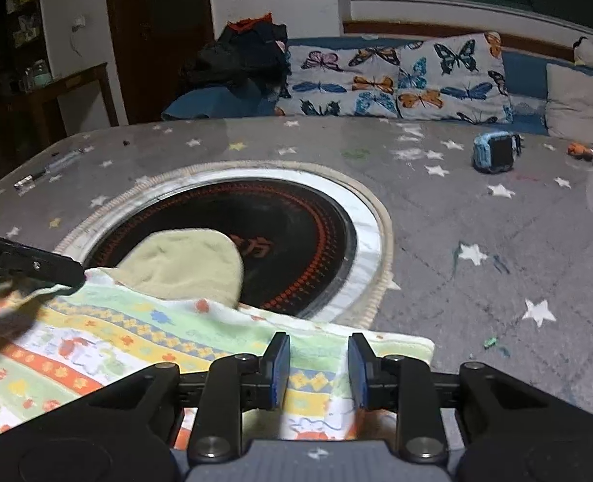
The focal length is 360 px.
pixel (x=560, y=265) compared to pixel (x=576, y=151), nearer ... Pixel (x=560, y=265).
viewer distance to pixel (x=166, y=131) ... 57.9 cm.
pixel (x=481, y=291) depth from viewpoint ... 21.2 cm.
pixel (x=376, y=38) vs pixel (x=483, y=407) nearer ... Pixel (x=483, y=407).
